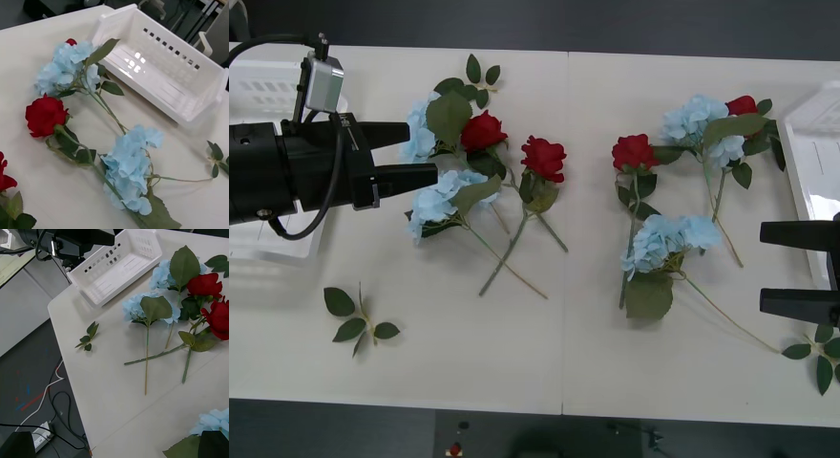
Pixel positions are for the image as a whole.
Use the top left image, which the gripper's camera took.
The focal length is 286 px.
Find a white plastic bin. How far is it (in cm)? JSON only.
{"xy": [158, 68], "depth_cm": 92.5}
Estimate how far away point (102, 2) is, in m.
2.53
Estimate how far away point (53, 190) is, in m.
0.46
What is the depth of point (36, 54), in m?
0.71
